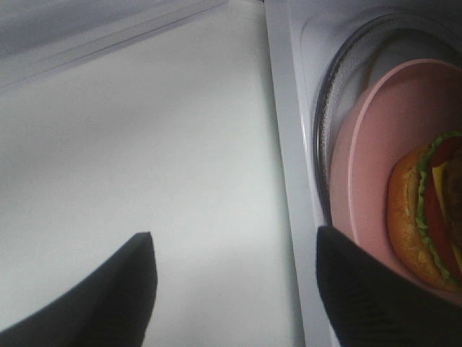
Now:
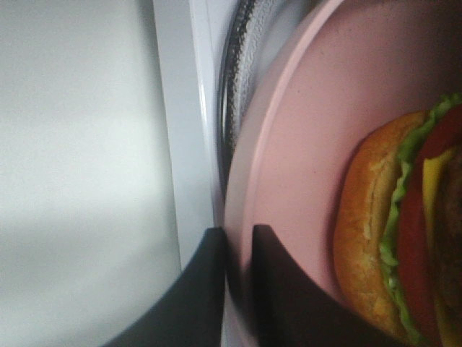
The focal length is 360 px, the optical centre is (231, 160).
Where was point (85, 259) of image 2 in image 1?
[236, 223]
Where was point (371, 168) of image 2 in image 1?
[404, 176]
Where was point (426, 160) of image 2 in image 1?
[433, 168]
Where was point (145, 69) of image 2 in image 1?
[265, 120]
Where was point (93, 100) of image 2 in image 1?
[239, 138]
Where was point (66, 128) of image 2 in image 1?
[227, 153]
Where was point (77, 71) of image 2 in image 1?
[232, 124]
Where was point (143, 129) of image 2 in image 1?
[263, 154]
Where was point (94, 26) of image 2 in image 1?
[240, 100]
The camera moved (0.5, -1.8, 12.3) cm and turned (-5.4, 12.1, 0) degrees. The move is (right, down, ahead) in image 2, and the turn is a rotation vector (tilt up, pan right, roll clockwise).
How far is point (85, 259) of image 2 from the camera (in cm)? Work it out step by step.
Same point in image 1: (236, 223)
Lens distortion: small
With the camera's turn undone = (236, 223) rotated by (5.4, -12.1, 0) degrees = (159, 189)
Parallax in x = 159 - 85 = 74 px
Pixels from centre = 159 - 231 = -72 px
Depth = (focal length * move right - pixels from centre * move ahead) / parallax = (360 * 0.5 - (-72) * 12.3) / 74 = (180 - (-885.6)) / 74 = 1065.6 / 74 = 14.4 cm
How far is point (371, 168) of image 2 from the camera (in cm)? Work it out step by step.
Same point in image 1: (404, 176)
Lens distortion: small
With the camera's turn undone = (404, 176) rotated by (5.4, -12.1, 0) degrees = (318, 142)
Parallax in x = 318 - 371 = -53 px
Pixels from centre = 318 - 231 = 87 px
Depth = (focal length * move right - pixels from centre * move ahead) / parallax = (360 * 0.5 - 87 * 12.3) / (-53) = (180 - 1070.1) / (-53) = -890.1 / (-53) = 16.8 cm
